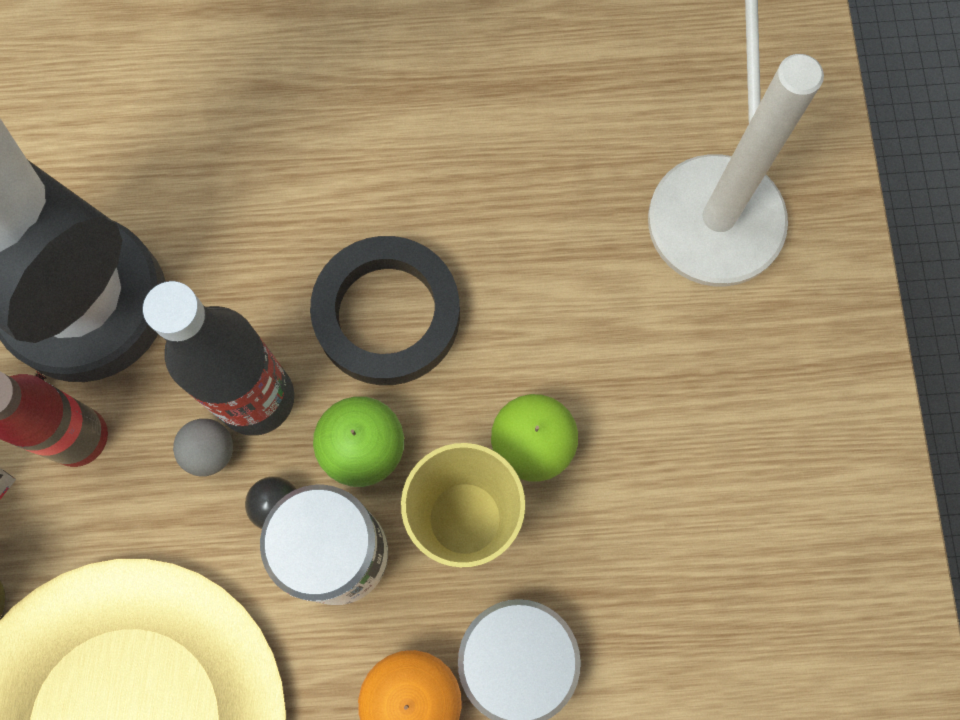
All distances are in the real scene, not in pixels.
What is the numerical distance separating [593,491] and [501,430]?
0.093 metres

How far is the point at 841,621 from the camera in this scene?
76.9 cm

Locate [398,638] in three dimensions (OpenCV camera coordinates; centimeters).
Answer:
(-5.9, 20.2, 76.6)

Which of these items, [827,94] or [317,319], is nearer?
[317,319]

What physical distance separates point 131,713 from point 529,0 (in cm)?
64.4

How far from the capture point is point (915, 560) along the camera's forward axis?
0.780 meters

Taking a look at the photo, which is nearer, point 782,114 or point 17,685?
point 782,114

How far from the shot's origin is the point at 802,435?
0.804m

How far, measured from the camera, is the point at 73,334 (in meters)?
0.781

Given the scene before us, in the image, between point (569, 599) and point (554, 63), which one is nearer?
point (569, 599)

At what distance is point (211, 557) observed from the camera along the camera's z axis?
781 millimetres

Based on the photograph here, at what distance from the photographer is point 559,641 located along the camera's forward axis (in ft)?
2.401

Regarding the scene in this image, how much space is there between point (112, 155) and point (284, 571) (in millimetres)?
398

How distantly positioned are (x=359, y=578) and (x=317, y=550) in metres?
0.032

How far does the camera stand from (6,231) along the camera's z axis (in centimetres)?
62.1

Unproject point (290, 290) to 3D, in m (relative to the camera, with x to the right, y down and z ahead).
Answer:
(-0.149, -0.055, 0.833)

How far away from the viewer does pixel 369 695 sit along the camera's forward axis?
704 millimetres
